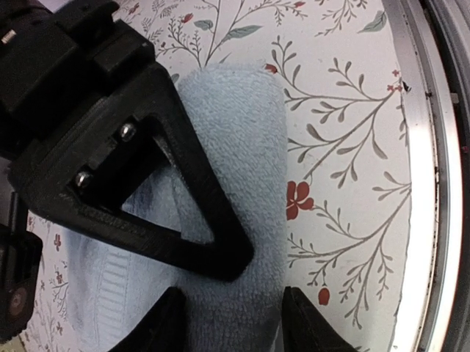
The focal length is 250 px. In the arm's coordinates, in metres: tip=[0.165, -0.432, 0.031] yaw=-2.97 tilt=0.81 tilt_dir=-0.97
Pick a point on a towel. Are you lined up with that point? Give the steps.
Towel: at (233, 103)
Spot straight below the gripper: (233, 298)
Gap right in the image ≈ 0.005 m
Gap up in the image ≈ 0.082 m
Image right, in the arm's axes = (cos(yaw), sin(yaw)) = (cos(-2.97), sin(-2.97)) = (-0.985, -0.171)
Image up, in the arm's axes = (-sin(yaw), cos(yaw)) = (0.171, -0.985)
Move = gap right × image right + gap up × image up = 0.005 × (-0.985, -0.171) + 0.082 × (0.171, -0.985) = (0.009, -0.082) m
New position = tip + move = (0.165, -0.432) + (0.009, -0.082) = (0.174, -0.514) m
Length of the move = √(0.009² + (-0.082)²) = 0.082 m
Lined up (within 0.02 m)? 0.082 ≥ 0.02, so no
